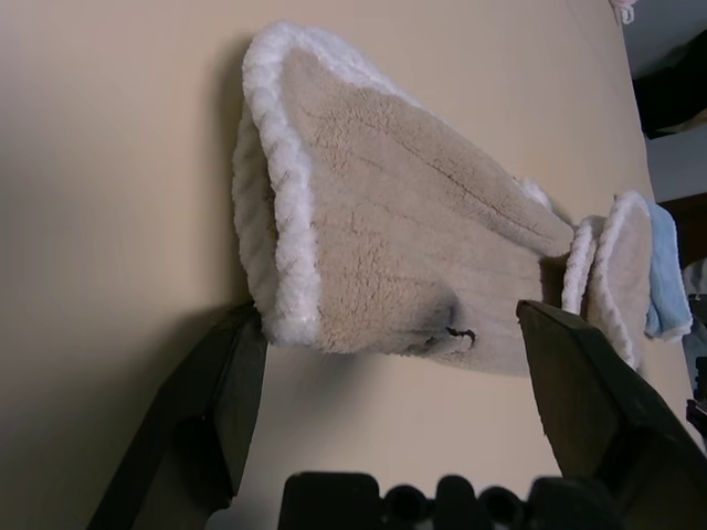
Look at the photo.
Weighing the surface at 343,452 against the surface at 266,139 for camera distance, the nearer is the surface at 266,139.
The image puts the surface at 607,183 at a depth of 52 centimetres.
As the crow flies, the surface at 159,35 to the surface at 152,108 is 2 centimetres.
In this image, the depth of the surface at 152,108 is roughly 11 centimetres.
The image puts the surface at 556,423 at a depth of 10 centimetres.
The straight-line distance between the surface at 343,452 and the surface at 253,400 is 5 centimetres.
